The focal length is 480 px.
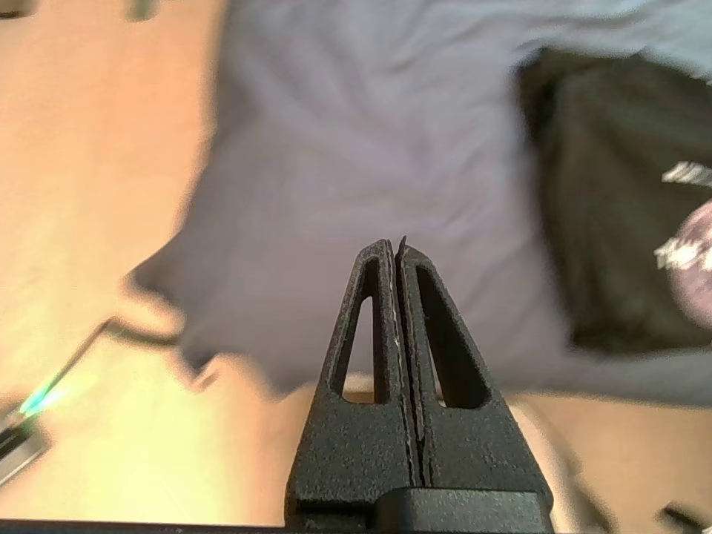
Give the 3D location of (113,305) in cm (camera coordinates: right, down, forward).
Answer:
(-45.3, 7.1, 88.6)

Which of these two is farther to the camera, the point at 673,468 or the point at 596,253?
the point at 673,468

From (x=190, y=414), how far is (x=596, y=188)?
0.763 meters

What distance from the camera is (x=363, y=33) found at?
1.547 ft

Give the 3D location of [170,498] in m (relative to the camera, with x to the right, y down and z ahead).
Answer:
(-0.330, 0.412, 0.840)

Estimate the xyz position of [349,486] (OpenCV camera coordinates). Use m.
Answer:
(-0.001, 0.031, 0.068)

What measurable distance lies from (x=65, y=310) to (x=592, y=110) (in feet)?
2.904

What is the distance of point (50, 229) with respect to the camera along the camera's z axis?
0.880 metres

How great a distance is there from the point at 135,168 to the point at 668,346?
0.914 metres

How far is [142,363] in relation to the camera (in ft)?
2.888

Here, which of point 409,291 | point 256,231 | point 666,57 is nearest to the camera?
point 409,291

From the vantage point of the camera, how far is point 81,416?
32.92 inches

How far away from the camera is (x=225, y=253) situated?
0.430 m

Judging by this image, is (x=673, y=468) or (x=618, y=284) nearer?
(x=618, y=284)

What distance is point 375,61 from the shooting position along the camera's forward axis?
1.537 ft

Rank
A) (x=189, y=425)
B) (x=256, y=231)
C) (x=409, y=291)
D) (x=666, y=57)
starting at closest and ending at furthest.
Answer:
(x=409, y=291)
(x=256, y=231)
(x=666, y=57)
(x=189, y=425)

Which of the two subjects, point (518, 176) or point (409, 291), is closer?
point (409, 291)

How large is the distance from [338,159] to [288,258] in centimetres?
10.2

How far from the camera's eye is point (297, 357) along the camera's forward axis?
17.76 inches

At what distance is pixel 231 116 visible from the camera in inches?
18.19

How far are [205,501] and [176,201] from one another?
566mm

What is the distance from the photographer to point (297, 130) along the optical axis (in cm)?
44.0

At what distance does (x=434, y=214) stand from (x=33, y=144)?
83.5 centimetres
